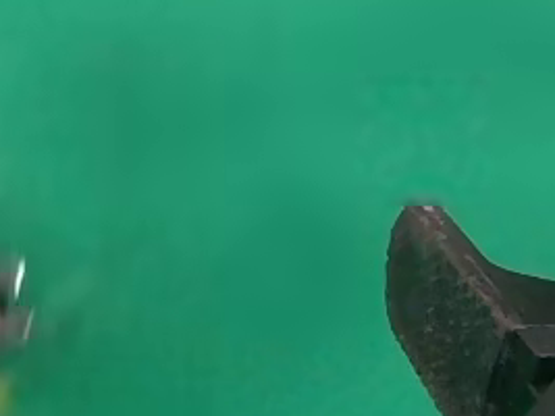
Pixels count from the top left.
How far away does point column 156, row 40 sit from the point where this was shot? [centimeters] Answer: Its depth is about 29.2 cm.
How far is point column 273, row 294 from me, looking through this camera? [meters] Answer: Depth: 0.288 m.
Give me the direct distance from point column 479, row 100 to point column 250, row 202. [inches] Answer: roughly 3.0 in
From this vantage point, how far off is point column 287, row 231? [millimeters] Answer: Close to 290 mm.
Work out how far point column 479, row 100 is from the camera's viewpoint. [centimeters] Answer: I'd estimate 30.0 cm.
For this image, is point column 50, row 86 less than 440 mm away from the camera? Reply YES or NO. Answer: YES
